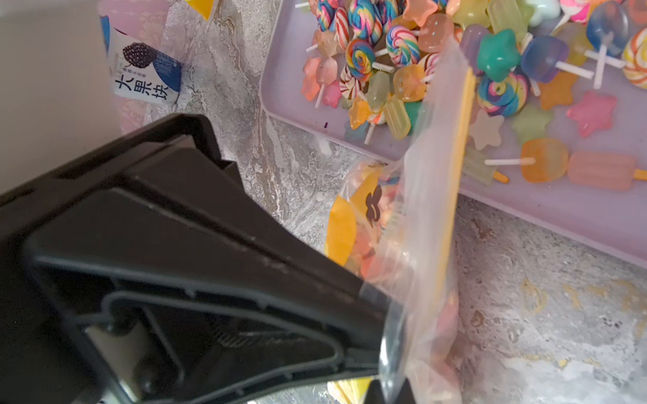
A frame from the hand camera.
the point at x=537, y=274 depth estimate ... 17.3 cm
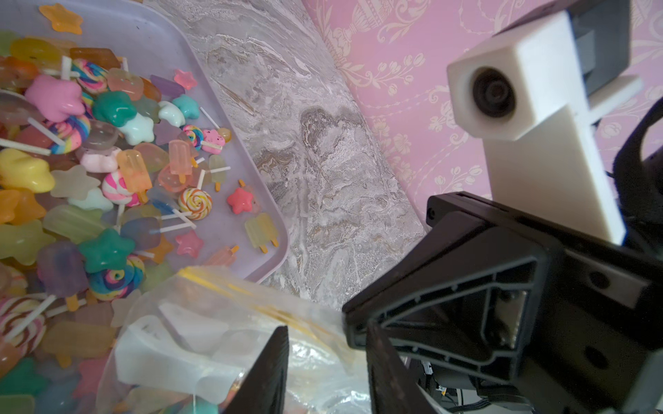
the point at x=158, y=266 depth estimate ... 16.7 cm
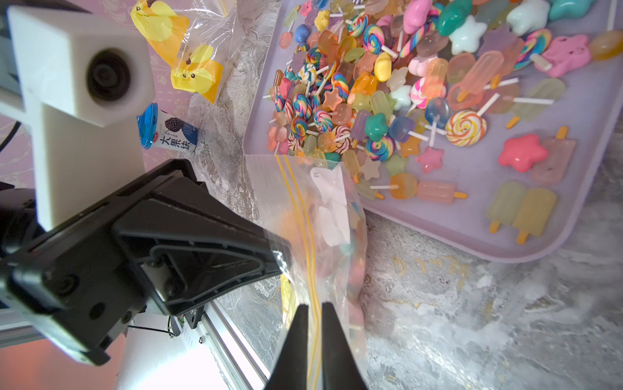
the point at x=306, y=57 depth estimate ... 27.4 cm
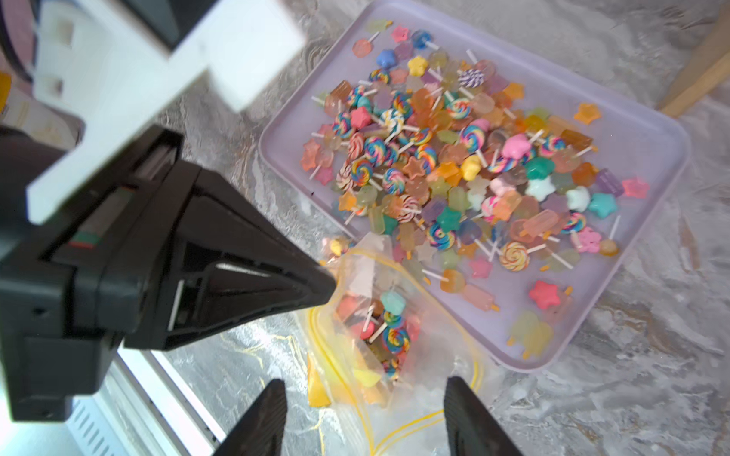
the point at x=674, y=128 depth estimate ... 27.8 cm
